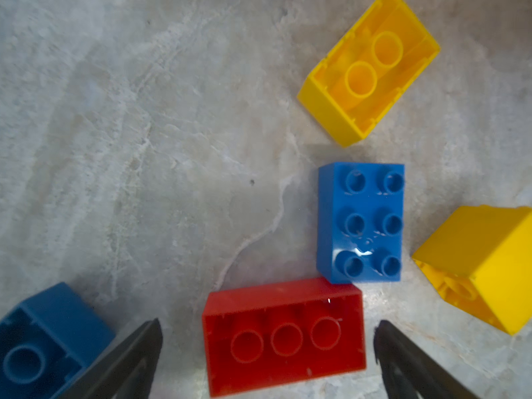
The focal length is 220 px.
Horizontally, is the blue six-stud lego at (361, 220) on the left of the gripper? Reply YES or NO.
NO
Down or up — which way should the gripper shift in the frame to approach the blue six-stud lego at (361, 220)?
Up
